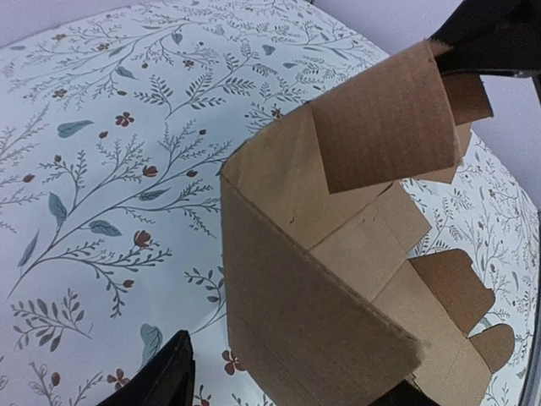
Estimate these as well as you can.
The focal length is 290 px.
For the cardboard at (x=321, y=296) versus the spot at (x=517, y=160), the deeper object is the spot at (x=517, y=160).
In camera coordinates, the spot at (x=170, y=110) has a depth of twenty-four centimetres.
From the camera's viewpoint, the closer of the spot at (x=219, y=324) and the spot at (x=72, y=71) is the spot at (x=219, y=324).
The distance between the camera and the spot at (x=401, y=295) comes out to twenty centimetres.
